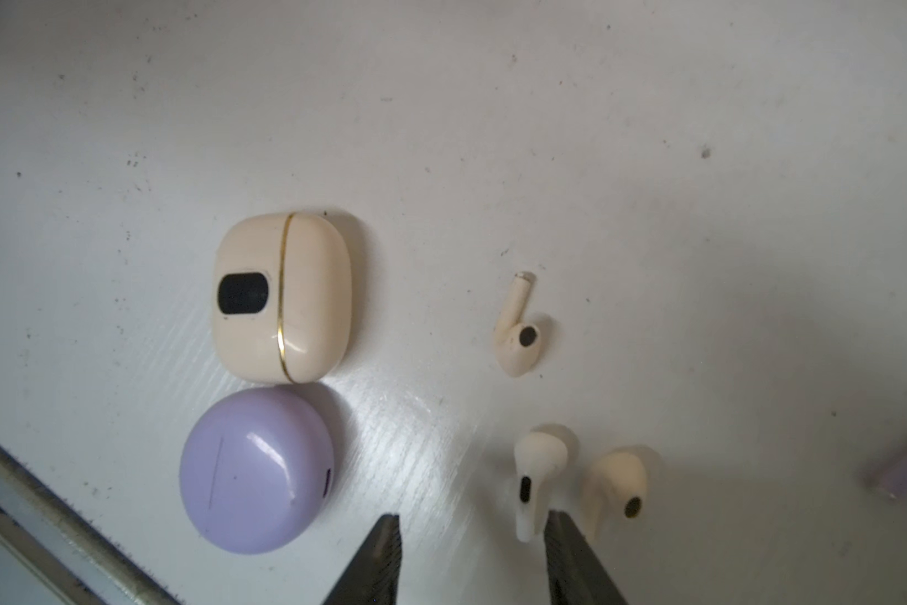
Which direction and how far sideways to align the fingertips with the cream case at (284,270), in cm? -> left 5.7
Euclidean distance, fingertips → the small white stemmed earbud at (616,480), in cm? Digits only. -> 5.1
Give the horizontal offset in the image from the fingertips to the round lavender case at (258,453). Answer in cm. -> left 6.5
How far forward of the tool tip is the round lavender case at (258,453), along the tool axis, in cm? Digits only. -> 2.5
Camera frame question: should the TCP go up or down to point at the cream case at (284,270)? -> up
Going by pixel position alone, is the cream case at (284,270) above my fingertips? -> yes
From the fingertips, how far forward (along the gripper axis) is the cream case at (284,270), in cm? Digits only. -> 4.9
